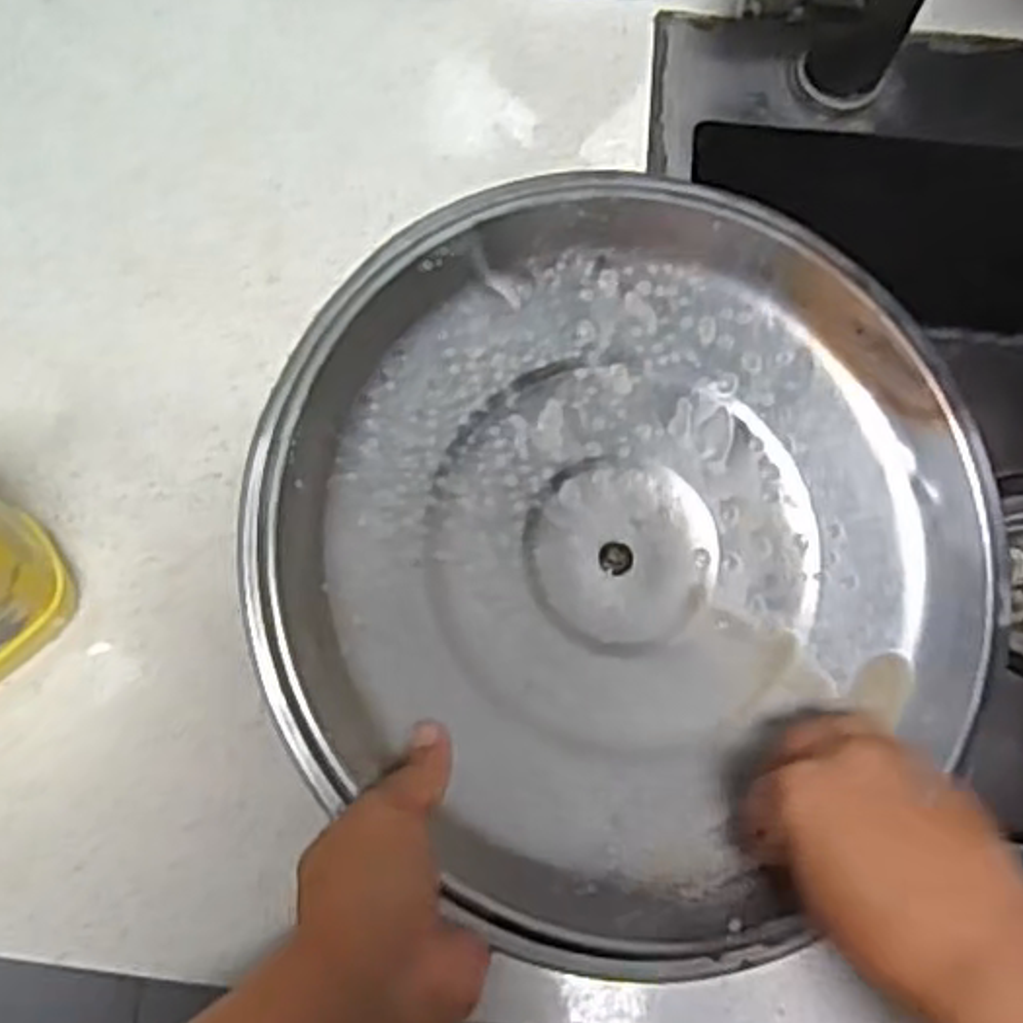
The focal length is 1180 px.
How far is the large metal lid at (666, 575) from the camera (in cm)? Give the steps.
Edges: (620, 171), (620, 980)
True span ≈ 36.1 cm
Span in pixels = 980 − 171 = 809 px
Distance from the camera = focal length × true span / span in pixels = 1180 × 36.1 / 809 = 52.7 cm
